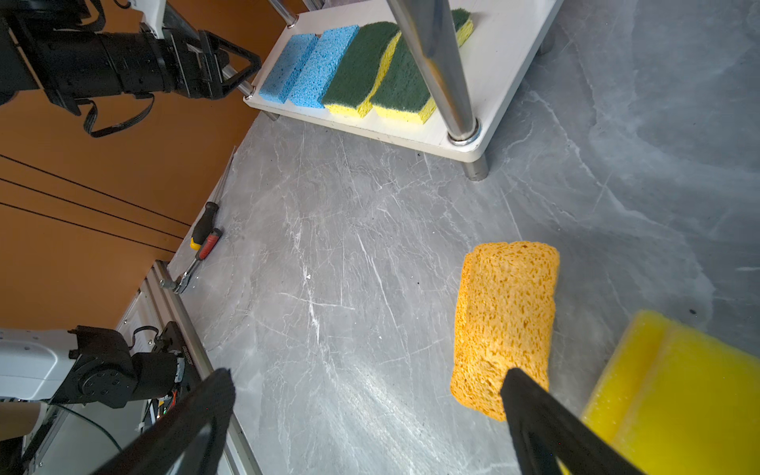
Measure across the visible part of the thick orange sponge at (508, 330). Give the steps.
Real size ≈ 7.1 cm
Opposite edges: (454, 326), (551, 334)
Size in pixels = √((551 − 454)² + (334 − 326)²) = 97 px
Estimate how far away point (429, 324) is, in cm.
26.5
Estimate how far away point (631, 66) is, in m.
0.25
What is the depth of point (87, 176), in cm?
51.3
